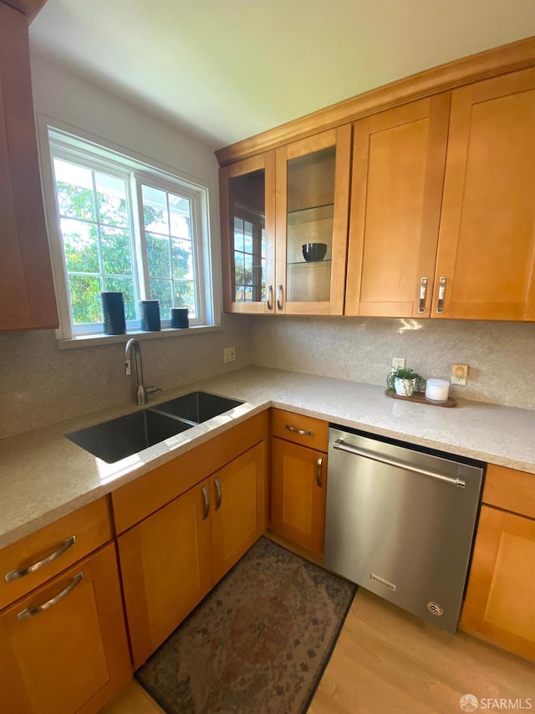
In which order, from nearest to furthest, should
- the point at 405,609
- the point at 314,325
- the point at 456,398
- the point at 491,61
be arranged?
1. the point at 491,61
2. the point at 405,609
3. the point at 456,398
4. the point at 314,325

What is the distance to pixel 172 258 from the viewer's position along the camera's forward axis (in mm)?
1729

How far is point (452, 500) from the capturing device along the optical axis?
1.08 metres

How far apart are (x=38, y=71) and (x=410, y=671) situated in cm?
273

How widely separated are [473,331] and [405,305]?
444 millimetres

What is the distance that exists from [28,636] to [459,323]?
200cm

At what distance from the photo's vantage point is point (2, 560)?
2.21 feet

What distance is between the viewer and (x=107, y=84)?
1238 mm

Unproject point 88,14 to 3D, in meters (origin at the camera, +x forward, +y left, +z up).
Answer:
(0.92, 0.58, 1.10)

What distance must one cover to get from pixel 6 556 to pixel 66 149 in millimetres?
1533

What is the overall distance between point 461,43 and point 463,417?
1425 mm

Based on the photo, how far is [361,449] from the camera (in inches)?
49.6

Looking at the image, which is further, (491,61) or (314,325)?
(314,325)

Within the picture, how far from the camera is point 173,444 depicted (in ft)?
3.46

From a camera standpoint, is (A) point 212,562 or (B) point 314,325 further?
(B) point 314,325

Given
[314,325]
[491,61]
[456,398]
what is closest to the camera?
[491,61]

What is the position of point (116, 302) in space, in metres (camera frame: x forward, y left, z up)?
(1.39, 0.73, 0.26)

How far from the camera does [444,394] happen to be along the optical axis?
4.75 ft

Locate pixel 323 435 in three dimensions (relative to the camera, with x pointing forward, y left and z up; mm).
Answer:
(1382, -269, -380)

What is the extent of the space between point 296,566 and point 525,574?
1.00 m

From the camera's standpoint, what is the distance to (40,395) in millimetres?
1195

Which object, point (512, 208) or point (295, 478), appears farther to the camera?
point (295, 478)

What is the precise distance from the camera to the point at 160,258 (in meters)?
1.67
